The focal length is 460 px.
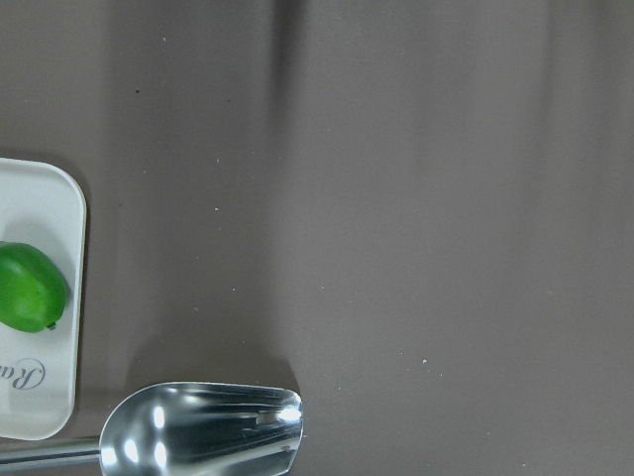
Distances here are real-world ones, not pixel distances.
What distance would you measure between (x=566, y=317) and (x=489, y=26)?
22.6 cm

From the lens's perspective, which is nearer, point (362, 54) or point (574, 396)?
point (362, 54)

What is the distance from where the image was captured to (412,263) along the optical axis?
35.1 centimetres

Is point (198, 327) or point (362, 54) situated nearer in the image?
point (362, 54)

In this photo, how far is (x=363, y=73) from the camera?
33.5cm

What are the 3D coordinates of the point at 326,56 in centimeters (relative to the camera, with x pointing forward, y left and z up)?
(33.4, -0.6, 13.2)

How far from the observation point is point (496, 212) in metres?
0.345

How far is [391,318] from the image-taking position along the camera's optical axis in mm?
357

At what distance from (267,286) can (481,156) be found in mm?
189

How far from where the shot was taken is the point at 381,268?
0.352 m

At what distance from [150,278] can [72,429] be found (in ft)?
0.471

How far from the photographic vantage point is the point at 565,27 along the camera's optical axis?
1.076 ft

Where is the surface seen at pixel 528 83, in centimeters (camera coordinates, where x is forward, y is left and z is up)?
(33.3, -15.3, 11.1)

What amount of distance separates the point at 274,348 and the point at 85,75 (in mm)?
251

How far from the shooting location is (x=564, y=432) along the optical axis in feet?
1.195

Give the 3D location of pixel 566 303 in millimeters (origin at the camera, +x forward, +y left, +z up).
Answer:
(352, -191, -52)

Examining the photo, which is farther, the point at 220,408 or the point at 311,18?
the point at 220,408

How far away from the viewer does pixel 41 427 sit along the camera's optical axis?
0.365 meters

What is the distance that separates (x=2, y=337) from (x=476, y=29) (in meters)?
0.432

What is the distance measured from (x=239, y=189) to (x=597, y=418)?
1.099 feet

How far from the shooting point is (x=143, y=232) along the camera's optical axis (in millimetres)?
353
